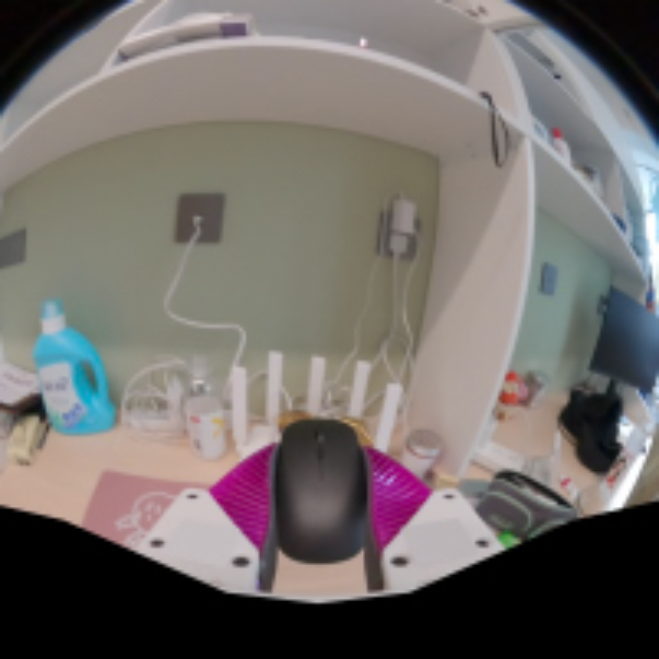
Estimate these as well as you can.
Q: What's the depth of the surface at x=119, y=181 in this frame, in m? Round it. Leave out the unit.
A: 0.38
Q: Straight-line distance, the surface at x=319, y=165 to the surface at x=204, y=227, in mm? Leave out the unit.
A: 238
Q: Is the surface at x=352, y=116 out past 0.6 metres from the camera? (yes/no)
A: no
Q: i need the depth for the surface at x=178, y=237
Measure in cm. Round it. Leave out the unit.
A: 45
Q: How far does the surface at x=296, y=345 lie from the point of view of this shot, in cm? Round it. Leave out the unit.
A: 56
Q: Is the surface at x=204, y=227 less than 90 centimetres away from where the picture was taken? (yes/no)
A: yes
